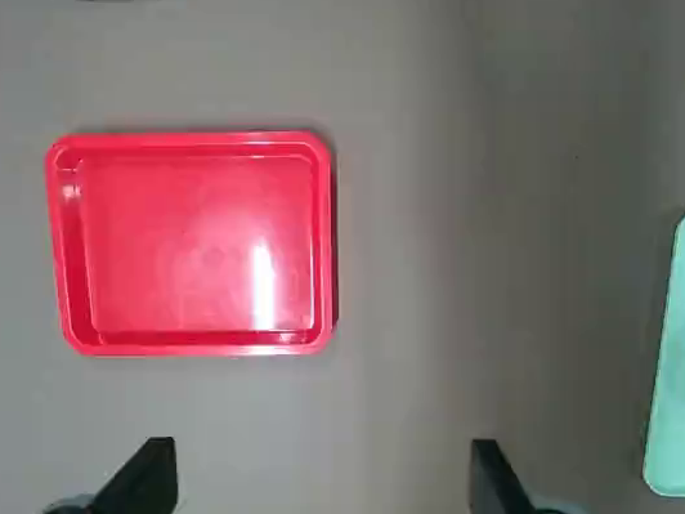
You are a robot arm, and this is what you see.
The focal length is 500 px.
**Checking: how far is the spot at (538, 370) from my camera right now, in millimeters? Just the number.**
631

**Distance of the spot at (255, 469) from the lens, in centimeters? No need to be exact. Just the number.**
66

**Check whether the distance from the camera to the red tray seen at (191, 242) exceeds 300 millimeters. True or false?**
True

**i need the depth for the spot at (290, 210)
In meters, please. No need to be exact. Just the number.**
0.62

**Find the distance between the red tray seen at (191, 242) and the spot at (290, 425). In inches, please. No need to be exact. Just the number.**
11

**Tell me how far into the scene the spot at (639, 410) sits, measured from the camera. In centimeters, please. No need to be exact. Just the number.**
63

